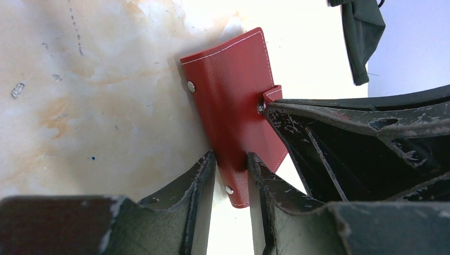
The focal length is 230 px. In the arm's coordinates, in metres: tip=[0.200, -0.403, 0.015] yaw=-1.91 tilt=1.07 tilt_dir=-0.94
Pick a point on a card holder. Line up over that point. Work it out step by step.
Card holder: pixel (233, 90)
Where the gripper would land: (228, 157)
Gap right in the picture ≈ -0.004 m
Gap up in the picture ≈ 0.042 m
Picture right, in the arm's axes = (cos(yaw), sin(yaw)) = (cos(-1.91), sin(-1.91)) = (-0.333, -0.943)
Picture up, in the arm's axes = (-sin(yaw), cos(yaw)) = (0.943, -0.333)
Move = gap right × picture right + gap up × picture up = -0.004 × (-0.333, -0.943) + 0.042 × (0.943, -0.333) = (0.041, -0.010) m
New position = tip + move = (0.200, -0.403) + (0.041, -0.010) = (0.241, -0.413) m
Length of the move = √(0.041² + (-0.010)²) = 0.042 m
Lined up before the move (within 0.02 m)? 0.042 ≥ 0.02, so no
